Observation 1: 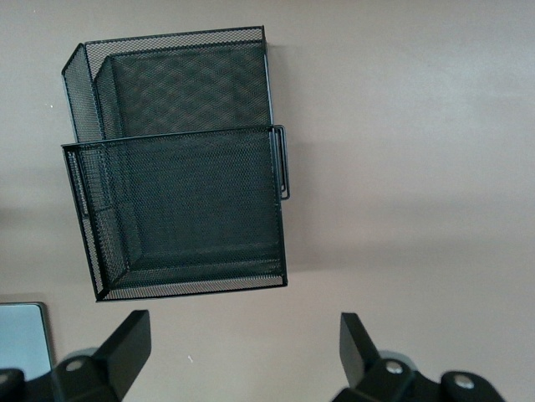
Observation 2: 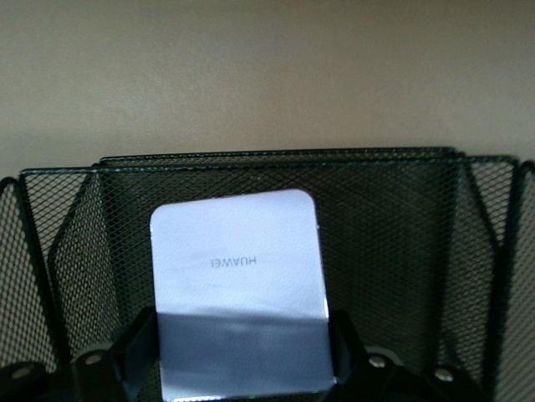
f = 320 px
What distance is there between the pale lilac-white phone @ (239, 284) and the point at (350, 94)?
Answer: 137 mm
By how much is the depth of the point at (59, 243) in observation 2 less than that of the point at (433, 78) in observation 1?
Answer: 318 mm
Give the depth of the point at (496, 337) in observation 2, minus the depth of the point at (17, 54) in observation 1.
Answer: -327 mm
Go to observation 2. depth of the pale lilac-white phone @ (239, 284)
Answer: 154 mm
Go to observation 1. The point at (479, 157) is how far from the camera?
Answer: 525 mm
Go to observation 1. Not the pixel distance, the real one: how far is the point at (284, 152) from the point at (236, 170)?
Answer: 131 mm
